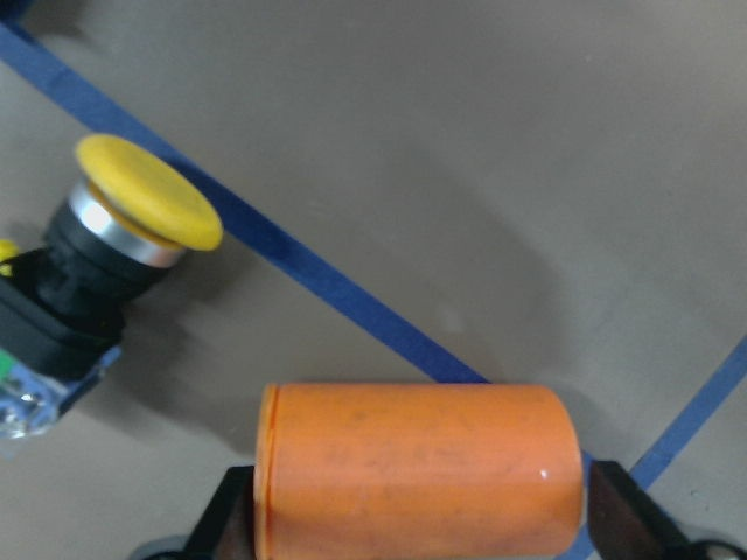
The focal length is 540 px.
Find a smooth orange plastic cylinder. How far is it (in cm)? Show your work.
Pixel: (371, 471)
Edges: (256, 471), (581, 471)
Span in the image = 581 - 256 = 325 px
True span ~ 8.1 cm
Depth = focal length * true span / span in the image = 540 * 8.1 / 325 = 13.5 cm
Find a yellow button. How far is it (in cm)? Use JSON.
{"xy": [135, 181], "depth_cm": 12.4}
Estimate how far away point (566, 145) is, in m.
0.164
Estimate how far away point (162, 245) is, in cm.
13.0
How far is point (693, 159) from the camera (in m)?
0.169
